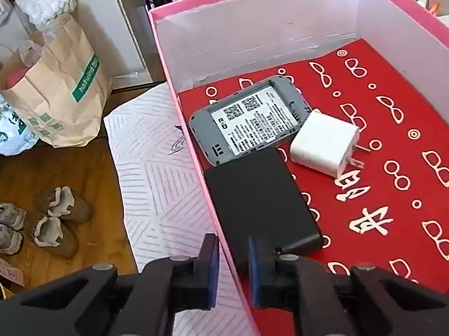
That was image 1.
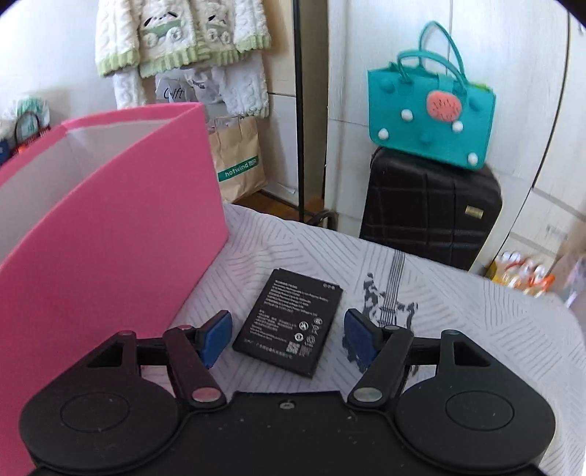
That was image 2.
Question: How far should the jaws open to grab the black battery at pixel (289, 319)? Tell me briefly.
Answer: About 4.8 centimetres.

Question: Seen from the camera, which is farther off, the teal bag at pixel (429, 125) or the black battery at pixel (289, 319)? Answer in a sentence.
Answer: The more distant is the teal bag.

